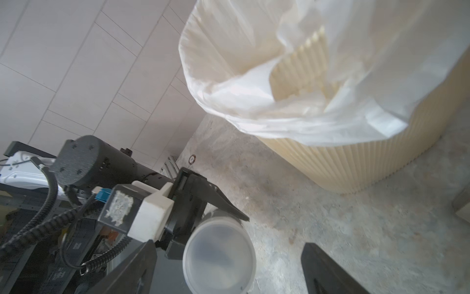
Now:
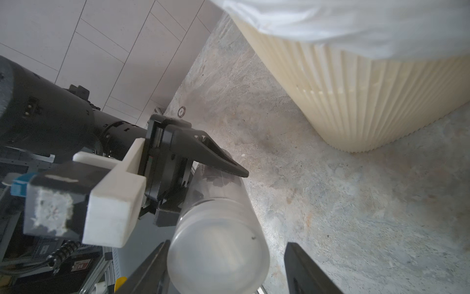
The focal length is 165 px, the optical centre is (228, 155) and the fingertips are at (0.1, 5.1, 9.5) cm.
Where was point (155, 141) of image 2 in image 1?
[180, 185]
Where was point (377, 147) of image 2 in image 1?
[361, 189]
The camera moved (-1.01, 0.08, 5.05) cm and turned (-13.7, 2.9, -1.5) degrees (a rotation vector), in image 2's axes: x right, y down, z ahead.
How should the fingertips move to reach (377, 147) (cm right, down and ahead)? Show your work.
Same point in image 1: (361, 189)
Lens distortion: small
With the camera's turn undone = (361, 189) rotated by (13.7, -2.9, 1.5) degrees = (345, 152)
Parallax in x = 345 - 377 = -32 px
Pixels from centre = 345 - 228 = 117 px
Depth = (focal length * move right - pixels from centre * move ahead) / parallax = (165 * (-1.01) - 117 * 5.05) / (-32) = (-166.65 - 590.85) / (-32) = -757.5 / (-32) = 23.7 cm
Right of the camera = (x - centre x) * depth / focal length = (377 - 228) * 23.7 / 165 = 21.4 cm
Down from the camera = (y - centre y) * depth / focal length = (147 - 155) * 23.7 / 165 = -1.1 cm
Offset = (right, down, depth) - fingertips = (21.4, -1.1, 23.7) - (0.1, 5.1, 9.5) = (21.3, -6.2, 14.2) cm
If I closed now, would that point be between the fingertips? no
